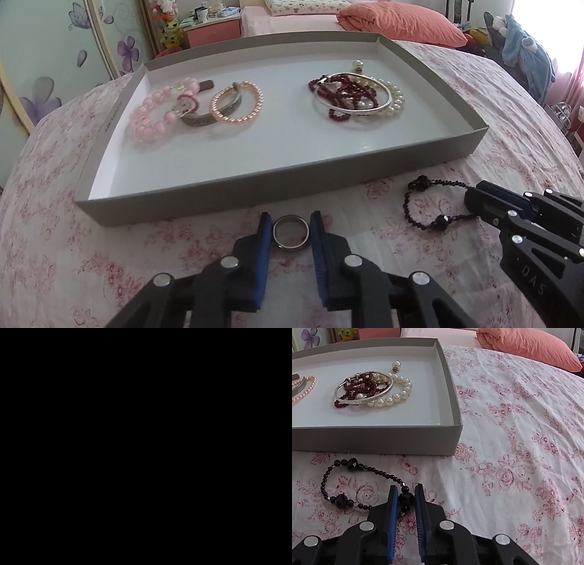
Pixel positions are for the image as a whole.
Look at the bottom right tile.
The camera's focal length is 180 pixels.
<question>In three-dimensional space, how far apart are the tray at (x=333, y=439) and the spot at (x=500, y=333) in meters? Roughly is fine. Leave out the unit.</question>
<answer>1.11</answer>
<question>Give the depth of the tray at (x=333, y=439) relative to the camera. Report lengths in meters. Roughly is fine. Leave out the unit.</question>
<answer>0.12</answer>
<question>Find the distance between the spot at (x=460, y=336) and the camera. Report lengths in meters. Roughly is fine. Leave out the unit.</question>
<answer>1.24</answer>
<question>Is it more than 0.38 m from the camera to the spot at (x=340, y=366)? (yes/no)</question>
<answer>no</answer>
